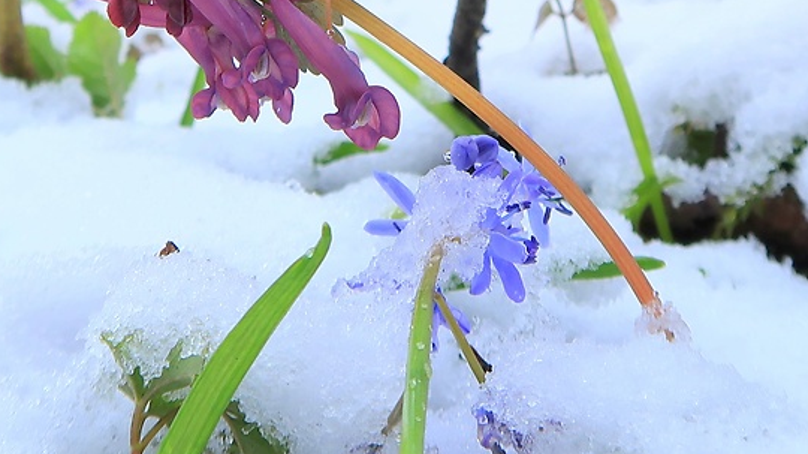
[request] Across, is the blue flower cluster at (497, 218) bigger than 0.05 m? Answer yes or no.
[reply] no
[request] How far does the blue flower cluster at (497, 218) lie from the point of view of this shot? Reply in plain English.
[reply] The z-distance from the camera to the blue flower cluster at (497, 218) is 0.190 m.
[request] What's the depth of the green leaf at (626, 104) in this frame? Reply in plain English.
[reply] The green leaf at (626, 104) sits 0.266 m from the camera.
